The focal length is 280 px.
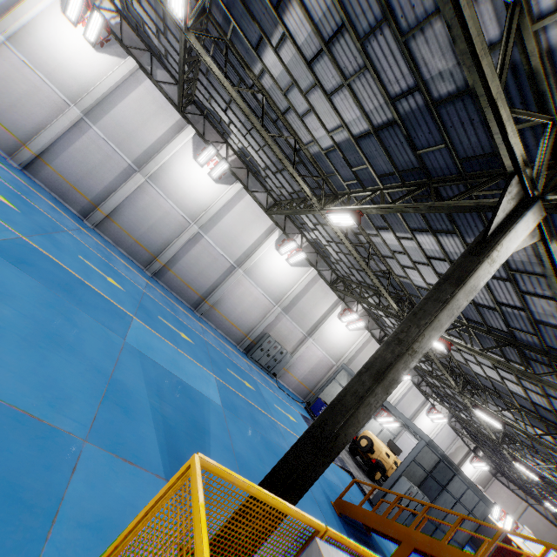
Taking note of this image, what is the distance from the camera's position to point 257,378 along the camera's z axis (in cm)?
1716

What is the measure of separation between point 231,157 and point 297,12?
11.2 meters

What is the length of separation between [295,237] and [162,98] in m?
11.3

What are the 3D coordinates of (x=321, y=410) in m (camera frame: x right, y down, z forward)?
(3.13, 9.59, 20.25)

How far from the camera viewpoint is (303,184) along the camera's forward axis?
11.3 meters

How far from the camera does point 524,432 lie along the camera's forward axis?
14414 mm

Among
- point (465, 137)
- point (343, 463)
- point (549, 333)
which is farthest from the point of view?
point (343, 463)

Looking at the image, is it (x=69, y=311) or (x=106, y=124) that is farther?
(x=106, y=124)

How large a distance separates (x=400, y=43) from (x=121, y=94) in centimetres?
1509

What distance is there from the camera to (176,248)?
17047 mm

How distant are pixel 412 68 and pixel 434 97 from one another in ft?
2.47

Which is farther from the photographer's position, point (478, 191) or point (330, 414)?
point (478, 191)

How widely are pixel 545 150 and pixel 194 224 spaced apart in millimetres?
15782

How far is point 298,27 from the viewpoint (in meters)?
7.02

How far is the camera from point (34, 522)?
3.18 m

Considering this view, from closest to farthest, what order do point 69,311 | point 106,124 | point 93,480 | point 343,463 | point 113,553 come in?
point 113,553 < point 93,480 < point 69,311 < point 106,124 < point 343,463

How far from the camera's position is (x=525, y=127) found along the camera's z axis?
16.6ft

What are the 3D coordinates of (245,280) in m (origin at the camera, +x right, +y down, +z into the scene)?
(-2.26, 0.15, 19.25)

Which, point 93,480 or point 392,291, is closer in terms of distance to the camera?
point 93,480

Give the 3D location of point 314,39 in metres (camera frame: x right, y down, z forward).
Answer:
(0.90, -5.95, 6.94)

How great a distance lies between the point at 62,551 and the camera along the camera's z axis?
317 centimetres

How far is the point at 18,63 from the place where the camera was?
13.2 m

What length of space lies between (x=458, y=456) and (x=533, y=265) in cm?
3604
